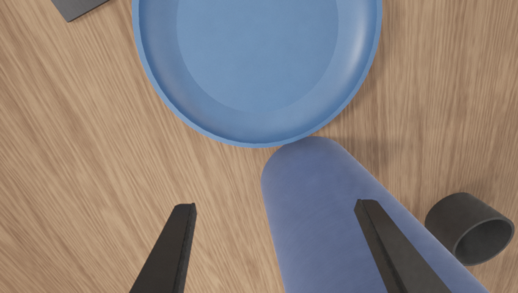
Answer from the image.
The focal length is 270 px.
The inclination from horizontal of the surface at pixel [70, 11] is 0°.
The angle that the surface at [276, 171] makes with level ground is 89°.
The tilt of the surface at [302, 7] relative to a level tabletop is 0°.
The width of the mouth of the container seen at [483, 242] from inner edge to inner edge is 61 millimetres.
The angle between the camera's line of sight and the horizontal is 63°.
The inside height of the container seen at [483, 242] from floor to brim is 39 millimetres.
